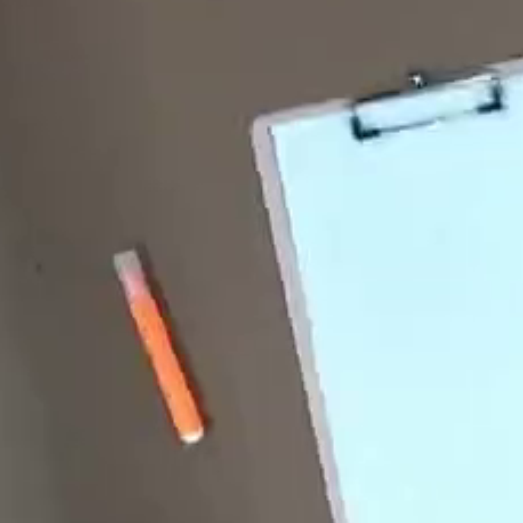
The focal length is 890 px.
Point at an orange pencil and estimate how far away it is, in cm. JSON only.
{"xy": [161, 346], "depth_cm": 58.0}
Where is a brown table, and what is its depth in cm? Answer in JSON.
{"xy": [33, 282], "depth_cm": 58.7}
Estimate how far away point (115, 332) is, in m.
0.587
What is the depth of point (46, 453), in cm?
59.6
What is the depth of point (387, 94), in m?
0.564
